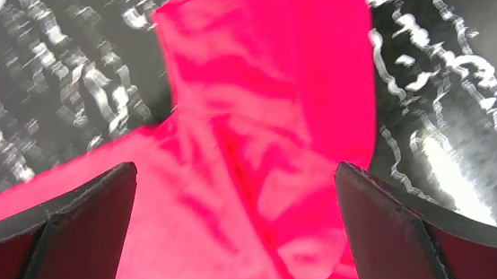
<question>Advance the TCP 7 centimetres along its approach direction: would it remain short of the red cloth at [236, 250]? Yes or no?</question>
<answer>No.</answer>
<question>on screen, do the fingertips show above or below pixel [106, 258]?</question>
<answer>Above.</answer>
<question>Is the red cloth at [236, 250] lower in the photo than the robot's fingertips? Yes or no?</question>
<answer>Yes.</answer>
